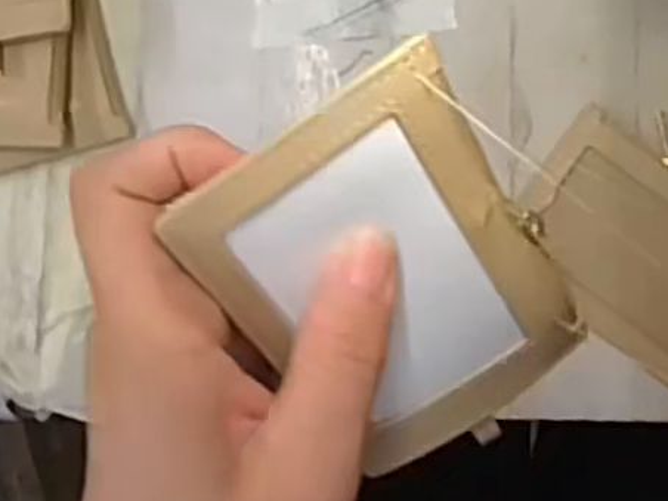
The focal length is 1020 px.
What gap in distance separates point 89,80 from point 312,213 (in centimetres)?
22.3

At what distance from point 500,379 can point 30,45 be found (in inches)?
9.77

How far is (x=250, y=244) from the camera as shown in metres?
0.235

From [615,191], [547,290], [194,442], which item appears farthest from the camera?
[615,191]

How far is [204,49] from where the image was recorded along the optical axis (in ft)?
1.429

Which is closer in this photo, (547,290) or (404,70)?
(404,70)

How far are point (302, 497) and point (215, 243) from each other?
60 millimetres

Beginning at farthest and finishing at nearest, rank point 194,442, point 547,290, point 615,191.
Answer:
1. point 615,191
2. point 547,290
3. point 194,442

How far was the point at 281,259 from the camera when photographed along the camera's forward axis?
9.46 inches

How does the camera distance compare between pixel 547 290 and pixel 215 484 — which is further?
pixel 547 290

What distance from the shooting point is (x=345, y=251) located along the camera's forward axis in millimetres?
244

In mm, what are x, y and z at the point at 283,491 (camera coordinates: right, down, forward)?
(-11, 53, 226)

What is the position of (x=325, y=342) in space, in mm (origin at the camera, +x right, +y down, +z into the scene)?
(-2, 21, 233)

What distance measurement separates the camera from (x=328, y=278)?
0.793ft

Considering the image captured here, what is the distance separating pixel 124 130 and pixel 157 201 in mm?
210

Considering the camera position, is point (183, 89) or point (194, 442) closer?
point (194, 442)

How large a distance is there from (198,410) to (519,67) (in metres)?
0.250

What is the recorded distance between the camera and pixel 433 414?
0.280m

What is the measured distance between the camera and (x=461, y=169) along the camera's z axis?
0.242 metres

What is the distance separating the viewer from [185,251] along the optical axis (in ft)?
0.754

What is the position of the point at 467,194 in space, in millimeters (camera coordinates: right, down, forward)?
(32, -14, 245)

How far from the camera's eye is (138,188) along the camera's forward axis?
0.746 ft
